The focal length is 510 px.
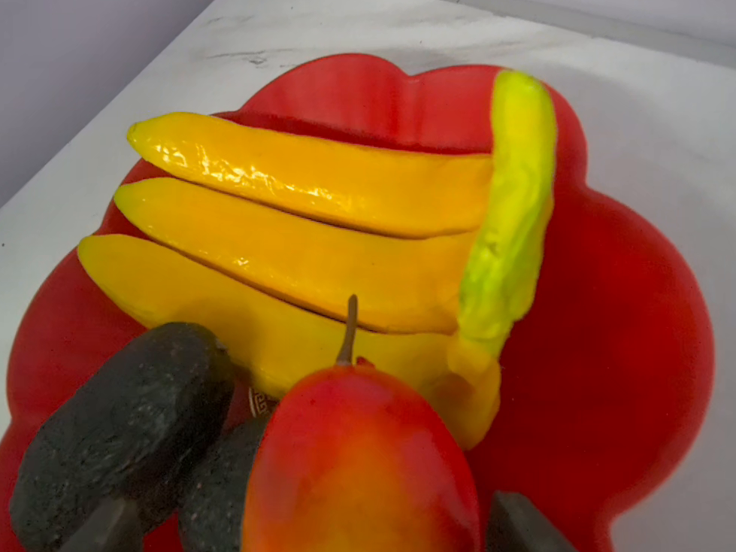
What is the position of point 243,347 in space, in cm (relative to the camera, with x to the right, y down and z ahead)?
(-4.8, 2.5, 18.9)

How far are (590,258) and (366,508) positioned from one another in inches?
4.15

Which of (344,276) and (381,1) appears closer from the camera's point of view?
(344,276)

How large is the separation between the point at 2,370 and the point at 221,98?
0.22 m

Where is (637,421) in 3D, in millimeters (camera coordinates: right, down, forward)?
(63, 32, 133)

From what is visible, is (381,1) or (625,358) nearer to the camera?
(625,358)

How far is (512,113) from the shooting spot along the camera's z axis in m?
0.08

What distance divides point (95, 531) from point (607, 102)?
0.24 m

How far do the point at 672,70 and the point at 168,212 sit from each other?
0.23 metres

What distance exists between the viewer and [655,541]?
0.529 feet

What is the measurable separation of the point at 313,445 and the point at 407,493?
18mm

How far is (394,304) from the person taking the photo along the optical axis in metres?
0.17

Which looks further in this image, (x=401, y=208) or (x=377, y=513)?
(x=401, y=208)

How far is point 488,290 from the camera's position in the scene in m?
0.08

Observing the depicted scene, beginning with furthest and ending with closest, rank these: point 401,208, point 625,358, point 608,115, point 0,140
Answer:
point 0,140, point 608,115, point 401,208, point 625,358

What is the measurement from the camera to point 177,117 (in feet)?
0.71

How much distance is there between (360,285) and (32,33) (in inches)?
15.26

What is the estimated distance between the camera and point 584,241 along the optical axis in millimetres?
161

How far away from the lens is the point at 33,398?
0.672 ft

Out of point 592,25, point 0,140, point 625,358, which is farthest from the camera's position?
point 0,140

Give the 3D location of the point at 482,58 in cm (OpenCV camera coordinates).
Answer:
(6.0, -11.0, 27.4)

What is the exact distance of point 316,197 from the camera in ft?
0.67

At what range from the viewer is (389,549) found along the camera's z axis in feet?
0.28
